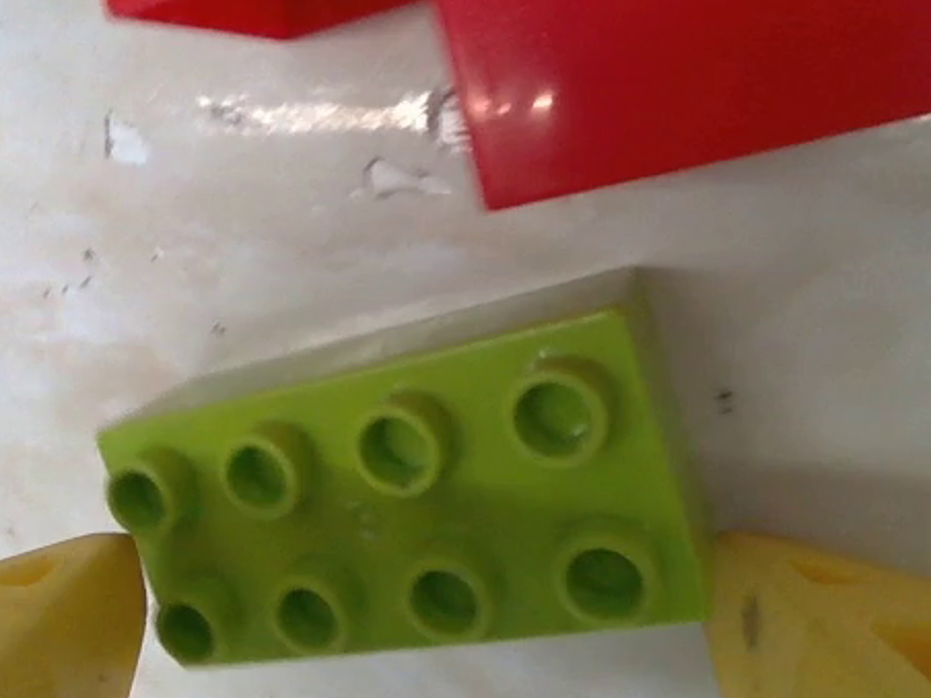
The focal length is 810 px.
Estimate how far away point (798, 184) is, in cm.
8.2
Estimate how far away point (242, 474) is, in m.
0.086
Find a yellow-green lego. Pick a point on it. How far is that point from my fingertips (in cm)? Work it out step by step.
Where the fingertips would meet: pixel (423, 574), depth: about 9.3 cm
Yellow-green lego: pixel (485, 486), depth: about 7.8 cm
Forward = object depth - fingertip depth = 7.8 - 9.3 = -1.5 cm
Right of the fingertips: about 0.6 cm
Down from the fingertips: about -1.4 cm
Distance = sqrt(forward^2 + right^2 + down^2) = sqrt((-1.5)^2 + 0.6^2 + (-1.4)^2) = 2.1 cm
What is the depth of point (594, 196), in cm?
8.9
